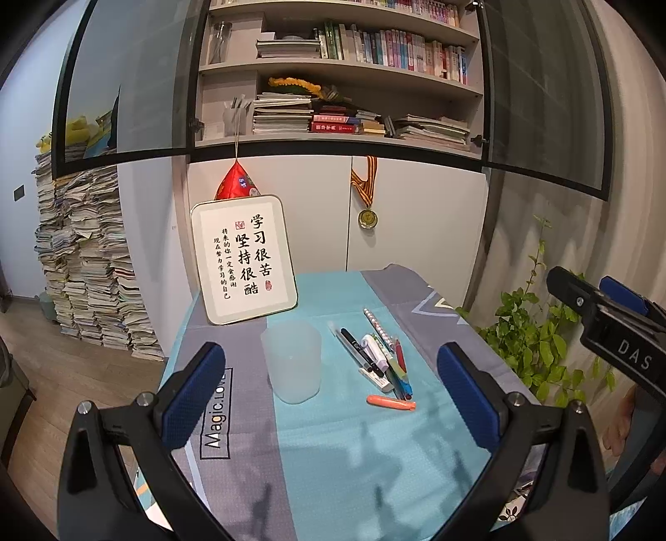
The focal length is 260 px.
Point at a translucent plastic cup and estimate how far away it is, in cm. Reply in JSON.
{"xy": [292, 361], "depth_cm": 28.9}
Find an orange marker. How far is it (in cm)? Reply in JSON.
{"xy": [390, 403], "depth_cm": 31.0}
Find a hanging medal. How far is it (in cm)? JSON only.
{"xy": [367, 217], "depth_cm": 79.4}
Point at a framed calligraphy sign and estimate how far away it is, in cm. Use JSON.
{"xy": [244, 259], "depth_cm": 48.2}
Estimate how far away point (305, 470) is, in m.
0.22
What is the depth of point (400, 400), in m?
0.31
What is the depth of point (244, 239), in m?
0.48
